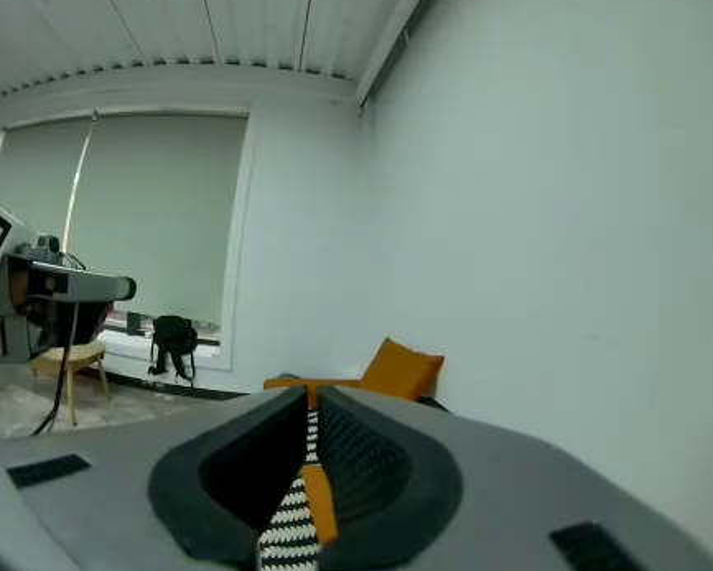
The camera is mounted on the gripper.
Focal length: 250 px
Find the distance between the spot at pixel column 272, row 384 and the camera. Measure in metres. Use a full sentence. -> The distance from the camera to the spot at pixel column 272, row 384 comes out to 1.23 metres.
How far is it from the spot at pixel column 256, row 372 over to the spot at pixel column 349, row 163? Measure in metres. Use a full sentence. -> The segment joining the spot at pixel column 256, row 372 and the spot at pixel column 349, row 163 has a length of 1.86 metres.
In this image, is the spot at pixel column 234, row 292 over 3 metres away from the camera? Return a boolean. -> False
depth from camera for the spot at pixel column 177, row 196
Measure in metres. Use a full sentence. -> The distance from the camera to the spot at pixel column 177, row 196 is 1.62 metres.
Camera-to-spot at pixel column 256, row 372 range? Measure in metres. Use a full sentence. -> The spot at pixel column 256, row 372 is at a depth of 1.79 metres.
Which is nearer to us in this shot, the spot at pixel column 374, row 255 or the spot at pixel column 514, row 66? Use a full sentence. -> Between the spot at pixel column 514, row 66 and the spot at pixel column 374, row 255, the nearer to the camera turns out to be the spot at pixel column 514, row 66.
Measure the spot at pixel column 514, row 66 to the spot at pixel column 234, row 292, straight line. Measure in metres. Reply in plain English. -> Straight-line distance, the spot at pixel column 514, row 66 to the spot at pixel column 234, row 292: 2.01 metres.
